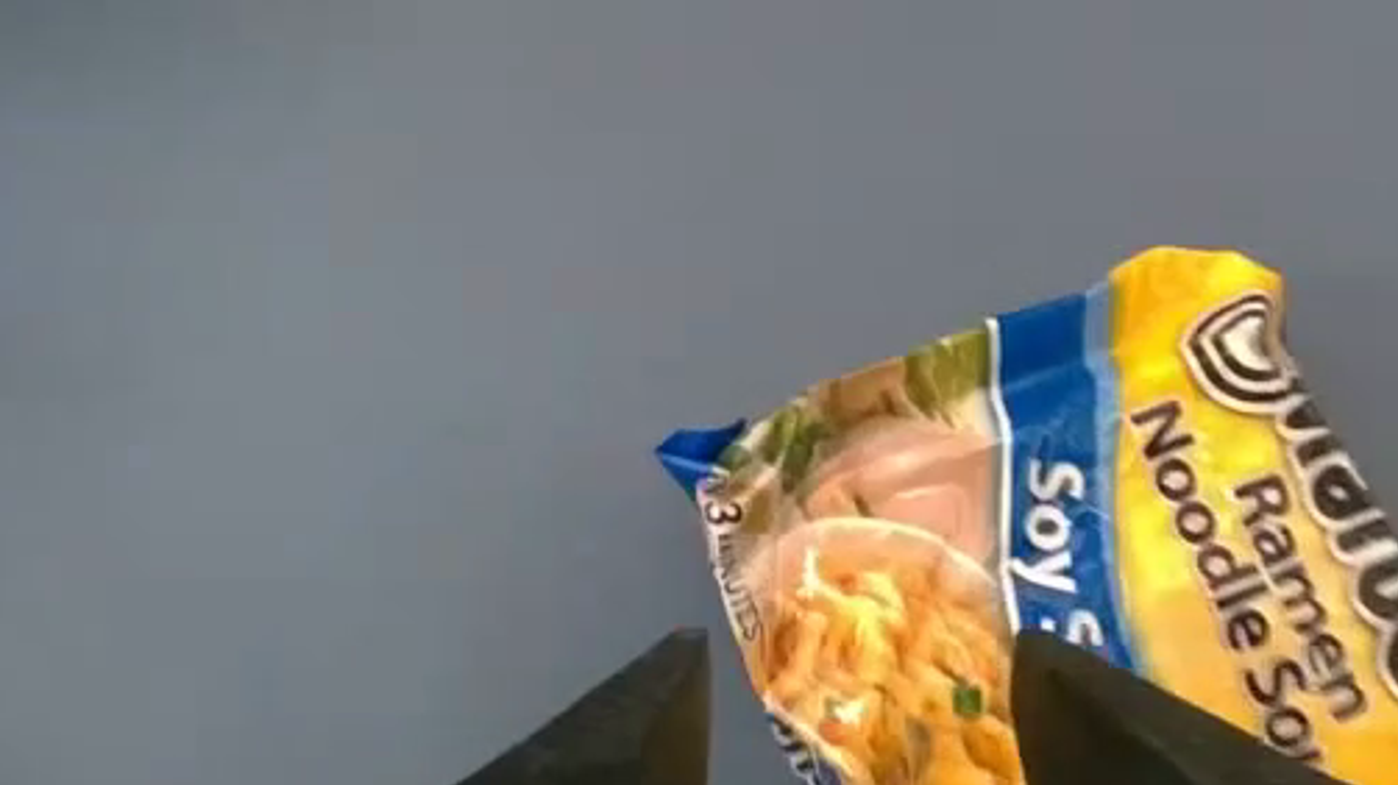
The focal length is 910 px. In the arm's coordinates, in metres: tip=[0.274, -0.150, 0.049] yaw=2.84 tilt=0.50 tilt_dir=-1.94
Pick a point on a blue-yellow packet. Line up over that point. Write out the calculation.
Blue-yellow packet: pixel (1081, 613)
Going straight down, the gripper lands at: (848, 662)
Gap right in the picture ≈ 0.034 m
Gap up in the picture ≈ 0.008 m
Picture right, in the arm's axes = (cos(yaw), sin(yaw)) = (cos(2.84), sin(2.84)) = (-0.955, 0.297)
Picture up, in the arm's axes = (-sin(yaw), cos(yaw)) = (-0.297, -0.955)
Move = gap right × picture right + gap up × picture up = 0.034 × (-0.955, 0.297) + 0.008 × (-0.297, -0.955) = (-0.035, 0.002) m
Goal = tip + move = (0.274, -0.150) + (-0.035, 0.002) = (0.239, -0.148) m
Distance to move = √((-0.035)² + 0.002²) = 0.035 m
Lined up before moving (within 0.02 m)? 0.035 ≥ 0.02, so no
